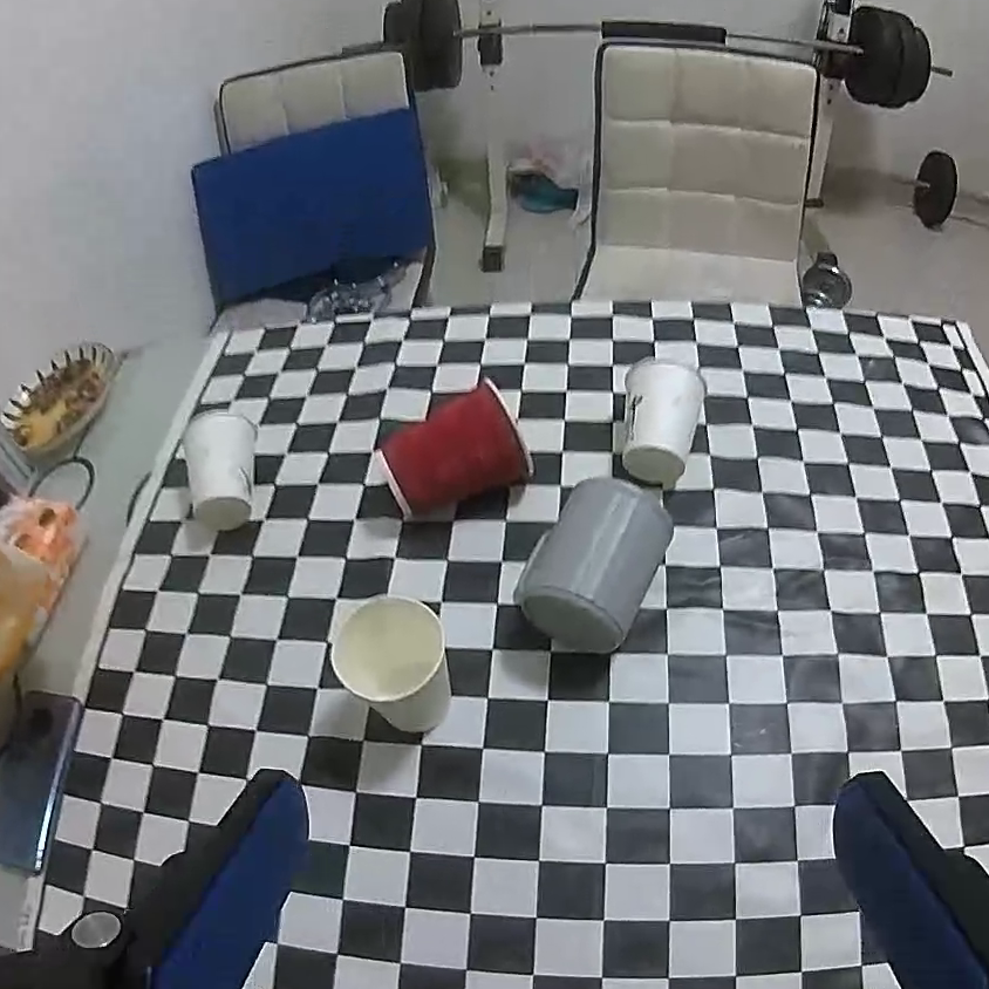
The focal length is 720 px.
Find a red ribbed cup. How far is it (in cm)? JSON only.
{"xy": [455, 463], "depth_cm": 59.5}
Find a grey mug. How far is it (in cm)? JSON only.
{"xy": [591, 561], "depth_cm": 51.8}
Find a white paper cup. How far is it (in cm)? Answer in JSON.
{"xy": [394, 663], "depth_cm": 47.7}
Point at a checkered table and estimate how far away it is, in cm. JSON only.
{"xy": [693, 839], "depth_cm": 49.1}
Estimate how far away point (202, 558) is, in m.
0.624
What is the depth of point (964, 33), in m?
1.687
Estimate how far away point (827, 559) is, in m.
0.609
